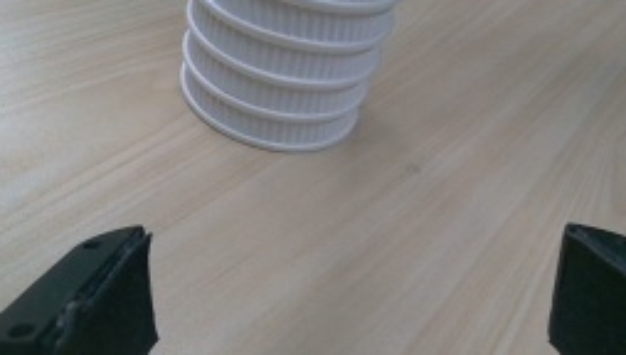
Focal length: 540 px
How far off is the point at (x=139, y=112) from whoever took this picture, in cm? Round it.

21

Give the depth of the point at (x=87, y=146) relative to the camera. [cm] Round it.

19

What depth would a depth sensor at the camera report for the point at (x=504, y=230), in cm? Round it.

21

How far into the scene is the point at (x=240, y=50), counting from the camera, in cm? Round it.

19

